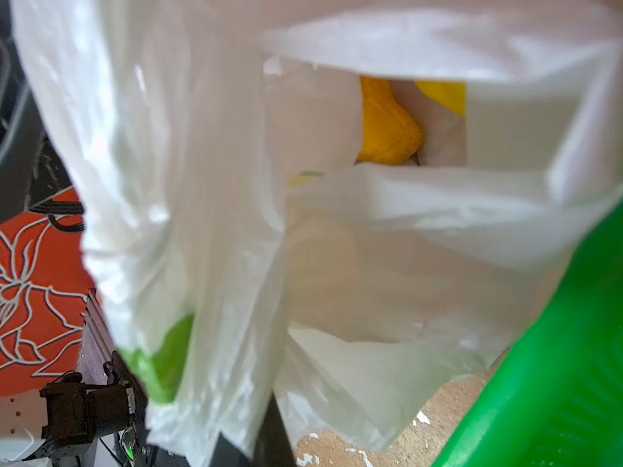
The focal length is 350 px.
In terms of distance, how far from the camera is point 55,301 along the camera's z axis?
2.243ft

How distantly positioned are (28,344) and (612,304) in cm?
90.8

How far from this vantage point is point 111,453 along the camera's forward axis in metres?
0.566

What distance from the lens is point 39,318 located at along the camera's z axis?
670mm

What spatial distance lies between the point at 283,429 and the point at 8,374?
889mm

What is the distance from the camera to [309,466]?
1.009ft

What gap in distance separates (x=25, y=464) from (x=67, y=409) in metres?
0.405

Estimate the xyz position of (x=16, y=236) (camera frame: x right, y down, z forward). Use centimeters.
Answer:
(-57.8, 0.8, 59.5)

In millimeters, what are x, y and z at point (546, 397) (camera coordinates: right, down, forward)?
(74, 49, 132)

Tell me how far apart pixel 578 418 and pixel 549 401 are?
0.035 metres

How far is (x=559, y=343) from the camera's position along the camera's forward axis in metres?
0.125

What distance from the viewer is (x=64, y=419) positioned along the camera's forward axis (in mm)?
440

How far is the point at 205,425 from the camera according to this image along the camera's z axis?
7.5 cm

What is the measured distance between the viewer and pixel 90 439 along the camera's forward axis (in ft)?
1.525

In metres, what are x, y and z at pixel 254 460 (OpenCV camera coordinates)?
(-0.012, 0.042, 0.072)

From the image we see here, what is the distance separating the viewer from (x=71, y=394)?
461mm
